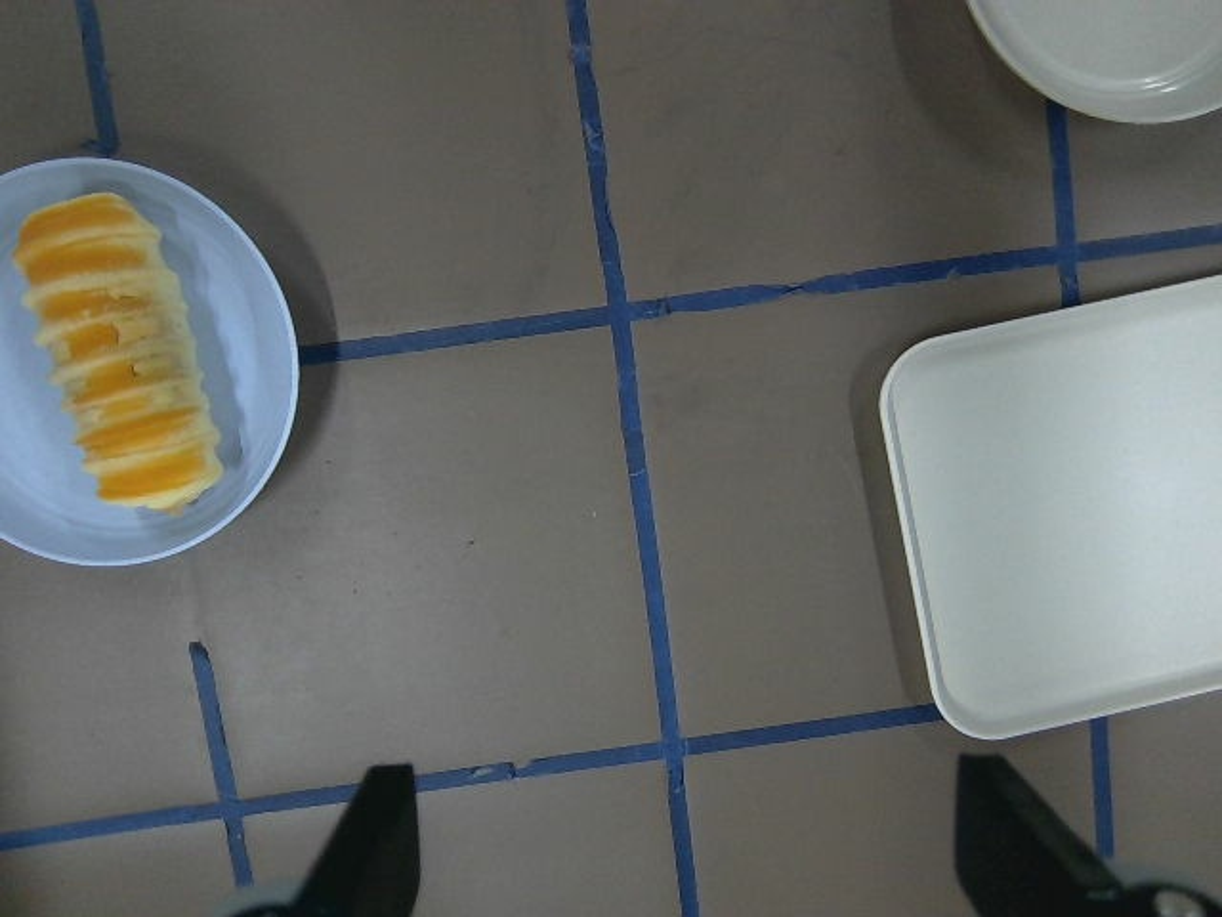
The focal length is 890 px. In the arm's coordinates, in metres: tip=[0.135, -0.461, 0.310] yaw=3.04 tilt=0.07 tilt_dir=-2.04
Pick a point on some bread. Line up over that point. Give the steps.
Bread: at (104, 297)
Where the gripper would land: (626, 538)
Offset right in the picture ≈ -0.240 m
Offset up in the picture ≈ 0.126 m
Picture right, in the arm's axes = (cos(yaw), sin(yaw)) = (cos(3.04), sin(3.04)) = (-0.995, 0.101)
Picture up, in the arm's axes = (-sin(yaw), cos(yaw)) = (-0.101, -0.995)
Move = offset right × picture right + offset up × picture up = -0.240 × (-0.995, 0.101) + 0.126 × (-0.101, -0.995) = (0.226, -0.150) m
Target = tip + move = (0.135, -0.461) + (0.226, -0.150) = (0.361, -0.611) m
Distance to move = √(0.226² + (-0.150)²) = 0.271 m
Lined up already (within 0.02 m)? 0.271 ≥ 0.02, so no
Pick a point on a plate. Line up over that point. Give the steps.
Plate: at (52, 514)
Where the gripper would land: (626, 538)
Offset right in the picture ≈ -0.295 m
Offset up in the picture ≈ 0.022 m
Picture right, in the arm's axes = (cos(yaw), sin(yaw)) = (cos(3.04), sin(3.04)) = (-0.995, 0.101)
Picture up, in the arm's axes = (-sin(yaw), cos(yaw)) = (-0.101, -0.995)
Move = offset right × picture right + offset up × picture up = -0.295 × (-0.995, 0.101) + 0.022 × (-0.101, -0.995) = (0.291, -0.052) m
Target = tip + move = (0.135, -0.461) + (0.291, -0.052) = (0.426, -0.513) m
Distance to move = √(0.291² + (-0.052)²) = 0.296 m
Lined up already (within 0.02 m)? 0.296 ≥ 0.02, so no
